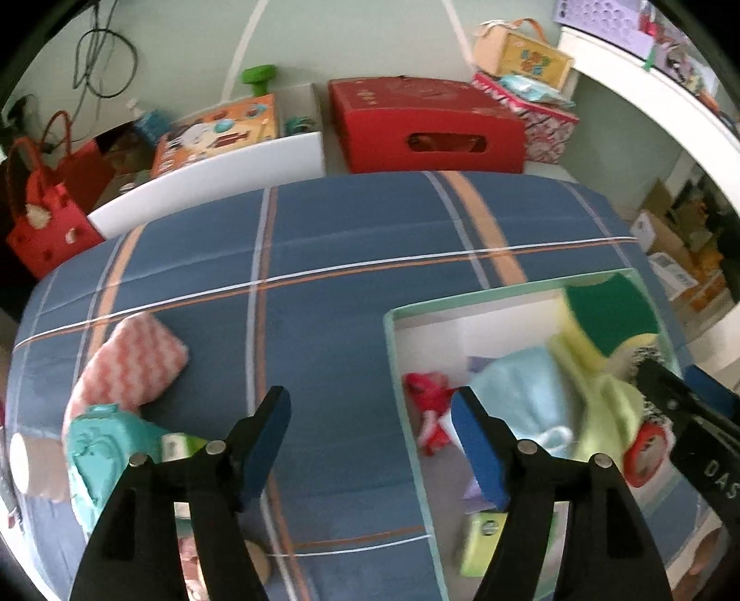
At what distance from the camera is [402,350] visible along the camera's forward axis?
0.202 metres

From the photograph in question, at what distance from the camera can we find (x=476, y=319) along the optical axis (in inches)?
8.39

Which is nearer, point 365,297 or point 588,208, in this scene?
point 365,297

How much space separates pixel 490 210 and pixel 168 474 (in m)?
0.343

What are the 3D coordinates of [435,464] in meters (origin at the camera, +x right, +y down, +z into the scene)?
(0.044, 0.095, 0.166)

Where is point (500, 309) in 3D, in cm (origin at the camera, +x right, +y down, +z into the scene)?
(10.8, -0.7, 21.6)

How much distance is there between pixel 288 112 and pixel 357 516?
0.664 meters

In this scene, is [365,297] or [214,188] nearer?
[365,297]

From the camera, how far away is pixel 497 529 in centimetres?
12.4

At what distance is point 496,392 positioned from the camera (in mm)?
136

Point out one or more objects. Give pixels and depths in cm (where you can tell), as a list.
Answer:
- white bin [213, 180]: 30.9 cm
- blue plaid cushion [324, 259]: 24.6 cm
- red felt bag [46, 222]
- green-rimmed box [393, 352]: 17.4 cm
- pink zigzag cloth [134, 365]: 15.0 cm

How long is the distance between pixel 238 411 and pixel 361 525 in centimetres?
11.7

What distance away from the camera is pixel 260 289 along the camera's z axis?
9.12 inches

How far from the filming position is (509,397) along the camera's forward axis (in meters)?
0.135

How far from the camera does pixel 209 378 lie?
194 mm

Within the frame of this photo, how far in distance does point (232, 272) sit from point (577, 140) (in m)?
1.077

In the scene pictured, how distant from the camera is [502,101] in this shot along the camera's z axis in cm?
40.5

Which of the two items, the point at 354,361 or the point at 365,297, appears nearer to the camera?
the point at 354,361
